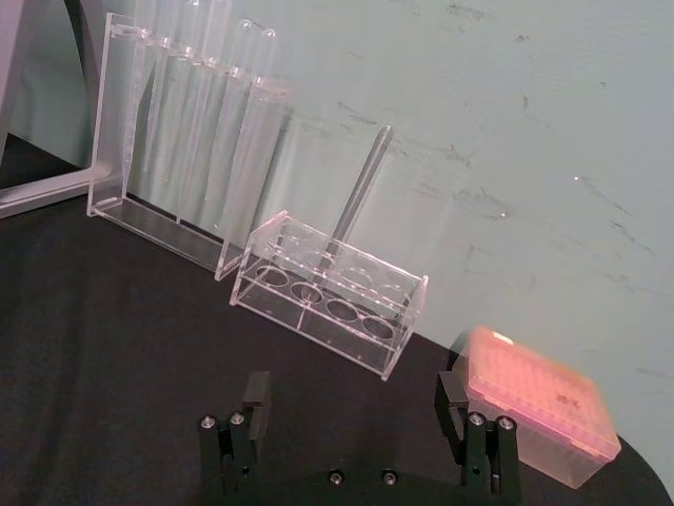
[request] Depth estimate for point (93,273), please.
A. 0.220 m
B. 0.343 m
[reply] B
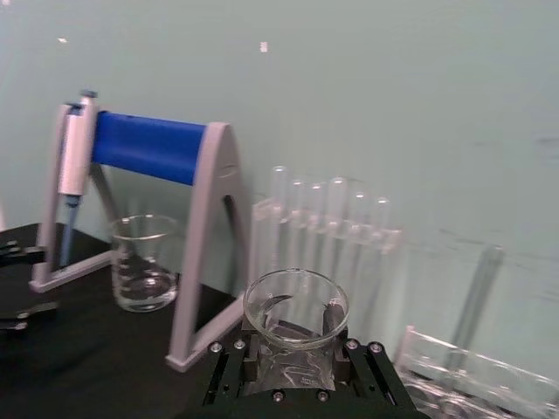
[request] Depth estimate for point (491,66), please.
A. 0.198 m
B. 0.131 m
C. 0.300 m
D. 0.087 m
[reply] C
